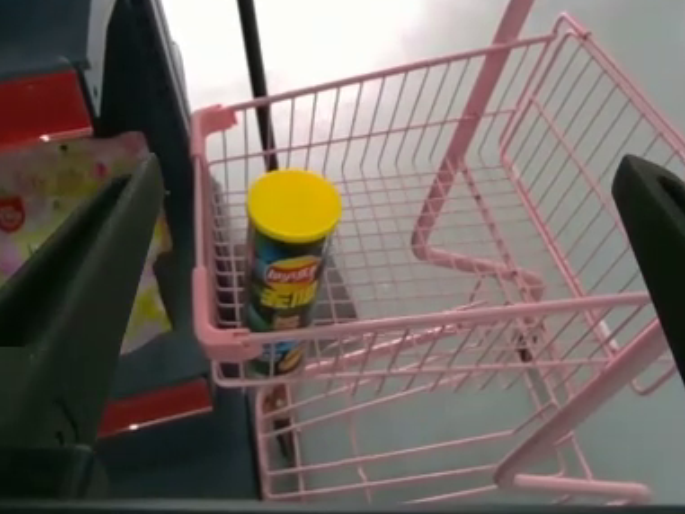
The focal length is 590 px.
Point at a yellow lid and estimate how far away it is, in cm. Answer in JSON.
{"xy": [292, 202], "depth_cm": 42.0}
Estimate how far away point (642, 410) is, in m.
1.174
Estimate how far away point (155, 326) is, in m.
0.685
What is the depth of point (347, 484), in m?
1.014
